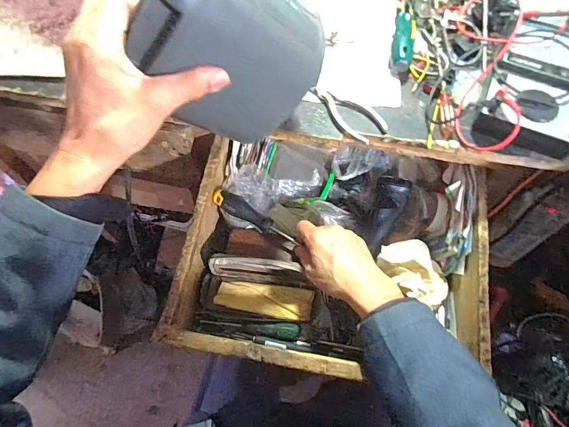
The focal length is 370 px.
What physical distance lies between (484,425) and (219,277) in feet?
1.189

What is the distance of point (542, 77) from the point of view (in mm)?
427

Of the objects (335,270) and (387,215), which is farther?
(387,215)

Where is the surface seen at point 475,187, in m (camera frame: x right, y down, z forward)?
(0.263, -0.035, 0.506)

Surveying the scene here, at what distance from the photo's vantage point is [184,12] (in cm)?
26.5

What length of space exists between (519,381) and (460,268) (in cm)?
30.7

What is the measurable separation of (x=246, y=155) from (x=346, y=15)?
25.1 centimetres

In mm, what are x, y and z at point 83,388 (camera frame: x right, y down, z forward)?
(-563, 490, 1031)

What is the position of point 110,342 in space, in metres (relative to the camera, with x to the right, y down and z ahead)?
(-0.499, 0.369, 1.052)

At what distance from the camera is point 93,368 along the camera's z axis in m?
1.040

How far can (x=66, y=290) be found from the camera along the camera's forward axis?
32.0 centimetres

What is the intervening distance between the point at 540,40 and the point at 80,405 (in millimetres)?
1287

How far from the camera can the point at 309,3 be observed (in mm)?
553

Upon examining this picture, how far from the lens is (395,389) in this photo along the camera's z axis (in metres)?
0.379

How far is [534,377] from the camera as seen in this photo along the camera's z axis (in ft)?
2.045

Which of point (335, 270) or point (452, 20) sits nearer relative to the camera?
point (335, 270)

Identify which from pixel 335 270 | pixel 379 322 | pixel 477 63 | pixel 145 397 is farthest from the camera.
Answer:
pixel 145 397

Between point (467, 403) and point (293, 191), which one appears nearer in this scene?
point (467, 403)

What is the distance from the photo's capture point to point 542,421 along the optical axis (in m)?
0.600

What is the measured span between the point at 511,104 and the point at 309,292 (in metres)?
0.344

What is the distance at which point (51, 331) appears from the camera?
319 millimetres

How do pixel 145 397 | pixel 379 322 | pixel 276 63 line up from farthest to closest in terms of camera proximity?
pixel 145 397 → pixel 379 322 → pixel 276 63

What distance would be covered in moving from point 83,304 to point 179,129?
752 mm
